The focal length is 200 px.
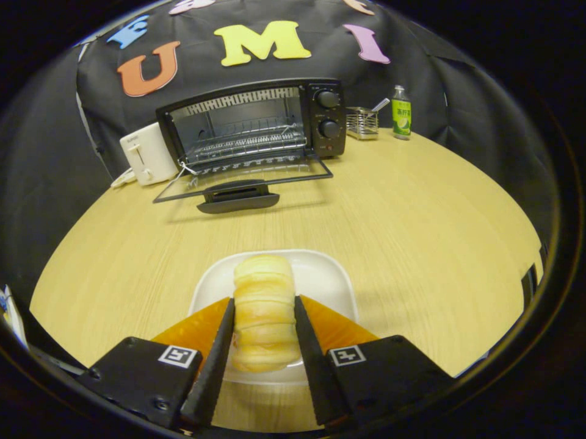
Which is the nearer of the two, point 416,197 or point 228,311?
point 228,311

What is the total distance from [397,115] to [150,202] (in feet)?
2.22

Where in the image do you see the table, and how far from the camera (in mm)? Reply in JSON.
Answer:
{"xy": [419, 208], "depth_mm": 238}

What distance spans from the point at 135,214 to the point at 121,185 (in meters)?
0.29

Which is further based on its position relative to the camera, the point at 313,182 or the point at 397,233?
the point at 313,182

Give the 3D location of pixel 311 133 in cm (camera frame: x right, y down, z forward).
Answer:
(3.6, -17.2, 31.9)

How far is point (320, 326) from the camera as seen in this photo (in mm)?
98

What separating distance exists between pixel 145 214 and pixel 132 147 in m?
0.18

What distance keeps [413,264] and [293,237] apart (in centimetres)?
13.4

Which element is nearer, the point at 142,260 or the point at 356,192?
the point at 142,260

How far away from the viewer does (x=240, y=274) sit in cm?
15.1

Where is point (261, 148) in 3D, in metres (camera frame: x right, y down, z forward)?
(-0.055, -0.154, 0.352)

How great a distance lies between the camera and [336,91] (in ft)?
0.85

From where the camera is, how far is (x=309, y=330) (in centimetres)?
9.4

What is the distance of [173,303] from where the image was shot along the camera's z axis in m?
0.15

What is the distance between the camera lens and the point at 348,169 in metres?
0.34

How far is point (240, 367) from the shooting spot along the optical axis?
0.09 m

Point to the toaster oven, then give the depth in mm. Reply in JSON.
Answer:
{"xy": [253, 124], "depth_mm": 472}

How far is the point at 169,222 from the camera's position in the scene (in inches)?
10.38
